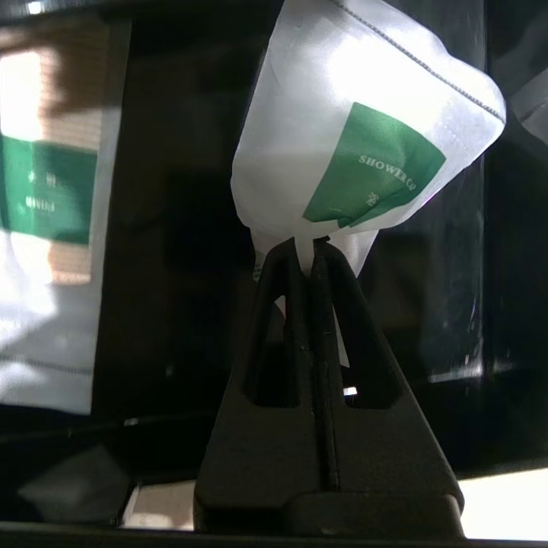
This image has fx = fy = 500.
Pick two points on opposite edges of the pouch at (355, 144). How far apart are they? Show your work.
Physical span ~ 5.3 cm
Opposite edges: (247, 112), (456, 174)
Span in pixels = sqrt((456 - 247)**2 + (174 - 112)**2) = 218 px
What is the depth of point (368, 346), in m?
0.096
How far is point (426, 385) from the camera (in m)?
0.171
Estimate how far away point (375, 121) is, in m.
0.107
